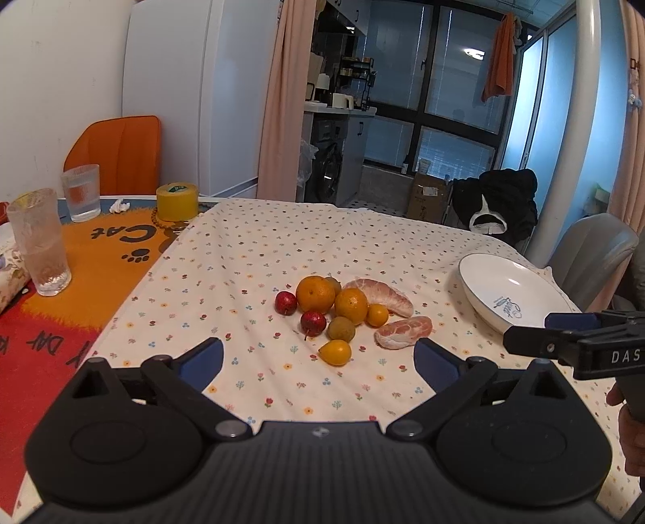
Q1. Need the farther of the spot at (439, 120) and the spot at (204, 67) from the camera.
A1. the spot at (439, 120)

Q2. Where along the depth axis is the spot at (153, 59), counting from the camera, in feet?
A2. 2.6 ft

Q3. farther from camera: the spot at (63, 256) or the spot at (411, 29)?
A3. the spot at (411, 29)

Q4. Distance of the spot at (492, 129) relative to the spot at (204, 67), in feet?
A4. 8.3 ft

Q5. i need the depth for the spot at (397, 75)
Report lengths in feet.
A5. 7.8 ft

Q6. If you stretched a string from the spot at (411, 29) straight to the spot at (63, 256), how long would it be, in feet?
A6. 10.4 ft

